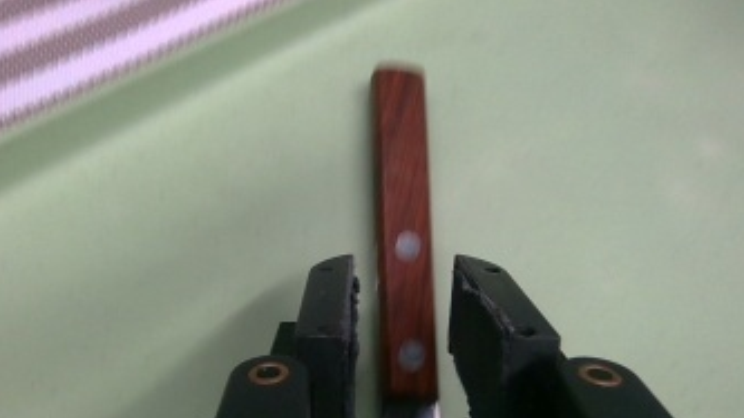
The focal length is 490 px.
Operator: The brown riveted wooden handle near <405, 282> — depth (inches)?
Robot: 3.9 inches
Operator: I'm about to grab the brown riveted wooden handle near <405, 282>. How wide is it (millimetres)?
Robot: 11 millimetres
